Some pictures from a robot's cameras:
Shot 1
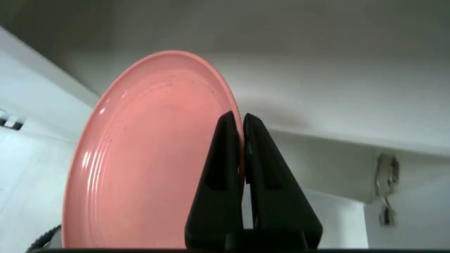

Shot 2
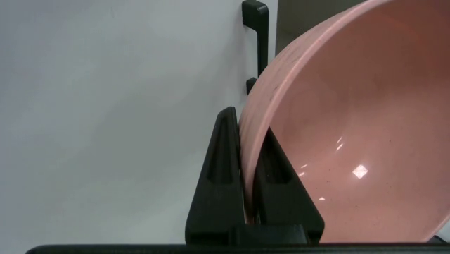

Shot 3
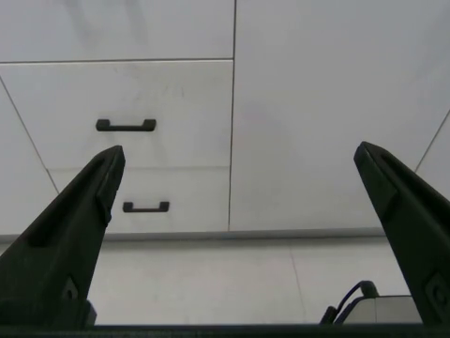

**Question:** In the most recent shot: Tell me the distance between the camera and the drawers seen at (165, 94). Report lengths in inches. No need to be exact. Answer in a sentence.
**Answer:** It's about 20 inches away.

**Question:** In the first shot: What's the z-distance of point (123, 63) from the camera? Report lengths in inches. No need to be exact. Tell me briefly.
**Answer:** Approximately 12 inches.

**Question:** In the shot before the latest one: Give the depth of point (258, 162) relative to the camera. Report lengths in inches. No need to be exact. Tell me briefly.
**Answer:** About 3 inches from the camera.

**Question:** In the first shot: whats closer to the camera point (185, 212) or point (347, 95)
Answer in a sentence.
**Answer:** It looks like point (185, 212) is nearer.

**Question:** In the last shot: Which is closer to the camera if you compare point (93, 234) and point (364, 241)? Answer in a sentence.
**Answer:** The closer one is point (93, 234).

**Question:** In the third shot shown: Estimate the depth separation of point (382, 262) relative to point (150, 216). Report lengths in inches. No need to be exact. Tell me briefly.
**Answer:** 5 inches, approximately.

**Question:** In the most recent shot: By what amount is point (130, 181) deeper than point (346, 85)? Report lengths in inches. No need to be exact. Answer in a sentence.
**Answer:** My estimate is 4 inches.

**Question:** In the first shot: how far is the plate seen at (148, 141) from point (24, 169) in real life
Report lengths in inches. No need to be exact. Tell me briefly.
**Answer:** Best guess: 39 inches.

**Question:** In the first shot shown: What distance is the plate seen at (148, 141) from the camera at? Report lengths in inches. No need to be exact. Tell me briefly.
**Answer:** 7 inches from the camera.

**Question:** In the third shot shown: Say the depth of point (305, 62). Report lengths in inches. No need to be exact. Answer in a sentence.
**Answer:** It's about 19 inches away.

